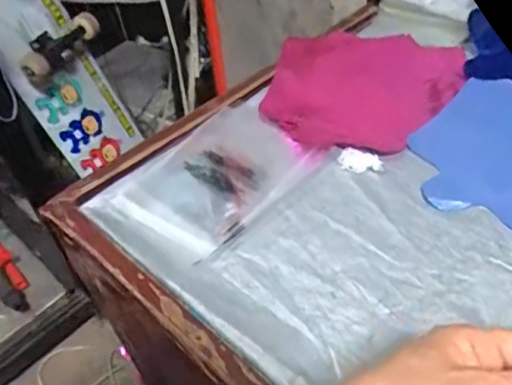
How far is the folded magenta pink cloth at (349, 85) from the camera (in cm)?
61.5
